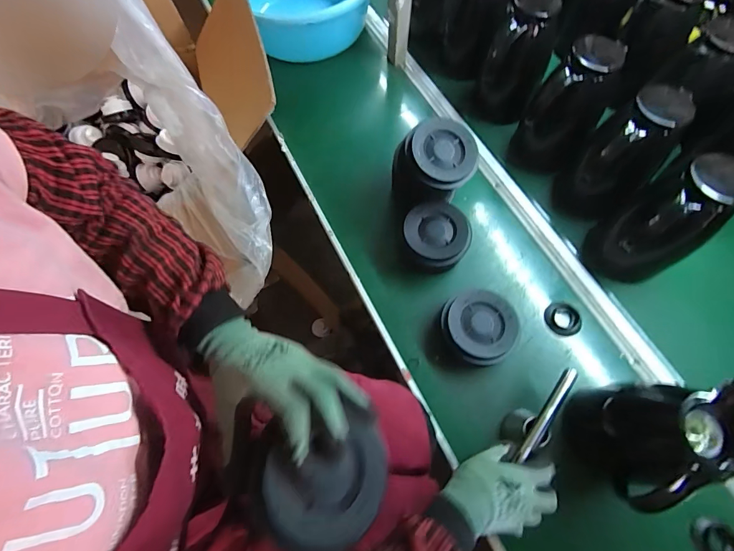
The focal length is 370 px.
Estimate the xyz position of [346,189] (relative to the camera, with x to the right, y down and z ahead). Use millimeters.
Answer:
(-44, -190, 807)

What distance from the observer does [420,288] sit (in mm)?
672

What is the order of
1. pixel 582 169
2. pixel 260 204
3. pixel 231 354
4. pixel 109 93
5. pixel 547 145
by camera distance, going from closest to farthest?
1. pixel 231 354
2. pixel 582 169
3. pixel 260 204
4. pixel 547 145
5. pixel 109 93

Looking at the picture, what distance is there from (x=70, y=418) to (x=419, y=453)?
42.6cm

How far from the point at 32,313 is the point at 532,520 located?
0.523 m

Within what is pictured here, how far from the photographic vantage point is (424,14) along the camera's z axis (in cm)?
92.2

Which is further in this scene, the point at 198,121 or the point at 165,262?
the point at 198,121

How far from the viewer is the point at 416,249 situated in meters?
0.646

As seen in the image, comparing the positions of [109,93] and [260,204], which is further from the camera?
[109,93]

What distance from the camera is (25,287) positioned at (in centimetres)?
21.6

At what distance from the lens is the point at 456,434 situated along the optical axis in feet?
1.868

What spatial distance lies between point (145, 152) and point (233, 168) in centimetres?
30.6

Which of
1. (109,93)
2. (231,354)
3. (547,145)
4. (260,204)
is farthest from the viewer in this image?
(109,93)

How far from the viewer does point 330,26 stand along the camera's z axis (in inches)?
32.74

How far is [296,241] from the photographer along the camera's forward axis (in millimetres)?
1651

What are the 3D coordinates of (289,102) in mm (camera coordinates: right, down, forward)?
(-197, -439, 933)

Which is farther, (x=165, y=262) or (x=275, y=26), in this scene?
(x=275, y=26)

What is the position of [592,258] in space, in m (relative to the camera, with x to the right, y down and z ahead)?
(0.403, -0.029, 0.655)

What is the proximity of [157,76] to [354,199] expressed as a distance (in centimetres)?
40.4

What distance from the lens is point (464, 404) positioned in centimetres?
58.8

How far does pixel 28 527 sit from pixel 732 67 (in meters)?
1.015

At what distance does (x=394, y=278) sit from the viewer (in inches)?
27.04

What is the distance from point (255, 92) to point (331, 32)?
0.237 meters
